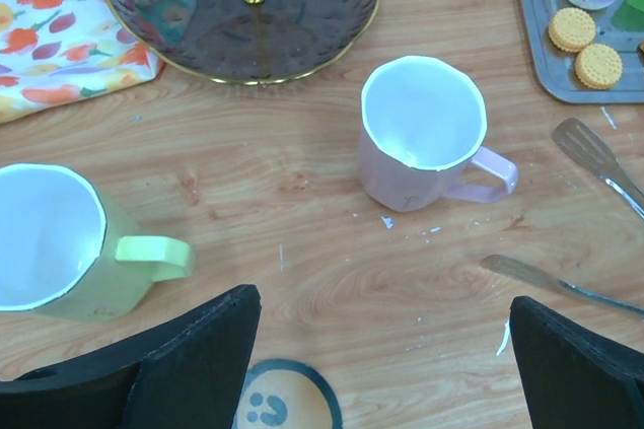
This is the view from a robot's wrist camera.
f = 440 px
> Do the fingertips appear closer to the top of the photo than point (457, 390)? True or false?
True.
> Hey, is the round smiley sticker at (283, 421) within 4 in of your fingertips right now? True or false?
False.
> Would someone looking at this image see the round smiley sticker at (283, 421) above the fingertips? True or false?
False.
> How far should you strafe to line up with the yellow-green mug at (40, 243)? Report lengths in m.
Left by 0.234 m.
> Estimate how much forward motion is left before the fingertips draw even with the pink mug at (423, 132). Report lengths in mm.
218 mm.
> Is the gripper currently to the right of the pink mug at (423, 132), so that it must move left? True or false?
False.
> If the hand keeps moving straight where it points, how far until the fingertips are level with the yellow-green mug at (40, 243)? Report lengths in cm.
10.3 cm.
